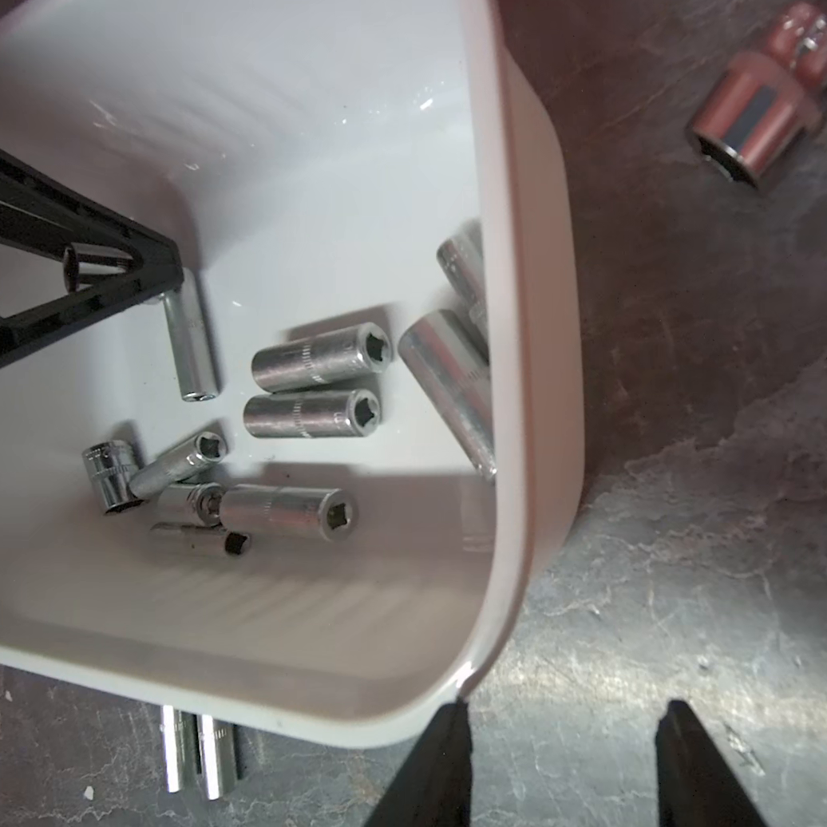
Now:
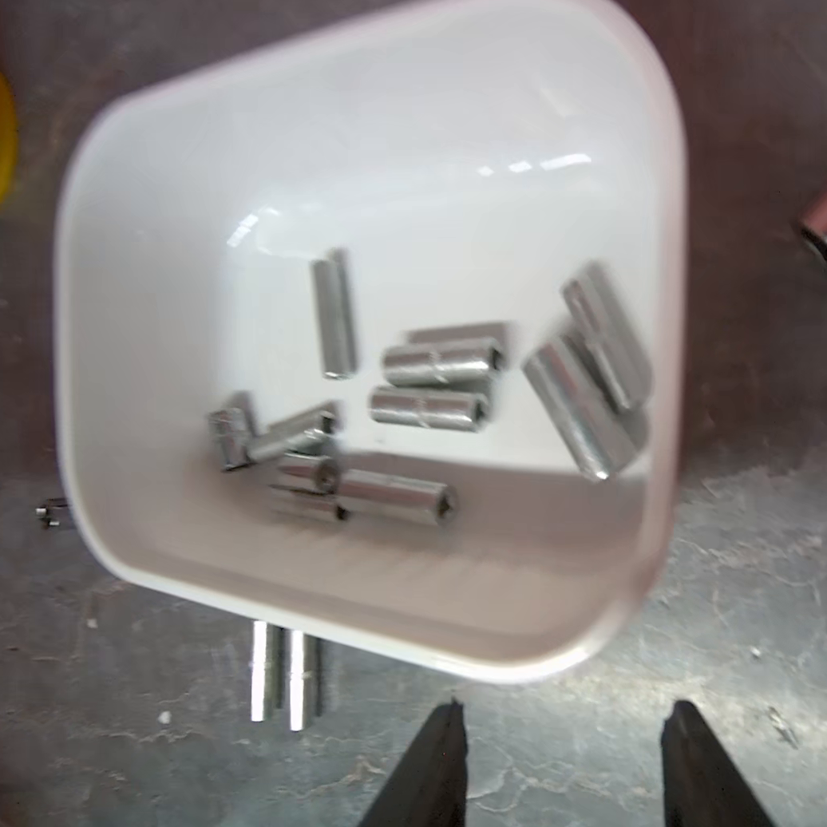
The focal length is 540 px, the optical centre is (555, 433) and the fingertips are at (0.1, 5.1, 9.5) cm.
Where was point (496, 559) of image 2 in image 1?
[403, 582]
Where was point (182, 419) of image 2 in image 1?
[57, 460]
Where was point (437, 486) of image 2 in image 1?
[326, 493]
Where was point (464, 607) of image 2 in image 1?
[347, 648]
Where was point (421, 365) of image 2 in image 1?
[294, 365]
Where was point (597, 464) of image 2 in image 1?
[488, 456]
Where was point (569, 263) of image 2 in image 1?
[446, 224]
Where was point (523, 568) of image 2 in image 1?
[431, 589]
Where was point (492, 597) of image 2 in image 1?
[384, 630]
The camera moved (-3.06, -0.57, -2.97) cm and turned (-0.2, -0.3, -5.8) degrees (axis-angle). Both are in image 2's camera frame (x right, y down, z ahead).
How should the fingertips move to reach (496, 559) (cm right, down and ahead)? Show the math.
In image 1: (403, 582)
Lens distortion: small
With the camera's turn undone = (403, 582) rotated by (0.2, 0.3, 5.8) degrees = (392, 564)
Parallax in x = 392 - 496 = -104 px
Pixels from centre = 392 - 555 = -163 px
Depth = (focal length * move right - pixels from centre * move ahead) / parallax = (540 * (-3.06) - (-163) * (-2.97)) / (-104) = (-1652.4 - 484.11) / (-104) = -2136.51 / (-104) = 20.5 cm
Right of the camera: about -2.2 cm
Down from the camera: about 4.5 cm
From the fingertips = (right, down, depth) - fingertips = (-2.2, 4.5, 20.5) - (0.1, 5.1, 9.5) = (-2.3, -0.6, 11.0) cm
Would closing now pinch that exact spot? no
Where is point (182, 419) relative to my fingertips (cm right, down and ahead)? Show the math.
In image 1: (57, 460)
Lens distortion: small
With the camera's turn undone = (57, 460) rotated by (0.2, 0.3, 5.8) degrees = (62, 408)
Parallax in x = 62 - 182 = -120 px
Pixels from centre = 62 - 555 = -493 px
Depth = (focal length * move right - pixels from centre * move ahead) / parallax = (540 * (-3.06) - (-493) * (-2.97)) / (-120) = (-1652.4 - 1464.21) / (-120) = -3116.61 / (-120) = 26.0 cm
Right of the camera = (x - centre x) * depth / focal length = (182 - 555) * 26.0 / 540 = -18.0 cm
Down from the camera = (y - centre y) * depth / focal length = (419 - 433) * 26.0 / 540 = -0.7 cm
From the fingertips = (right, down, depth) - fingertips = (-18.0, -0.7, 26.0) - (0.1, 5.1, 9.5) = (-18.1, -5.8, 16.5) cm
Would closing now pinch that exact spot? no
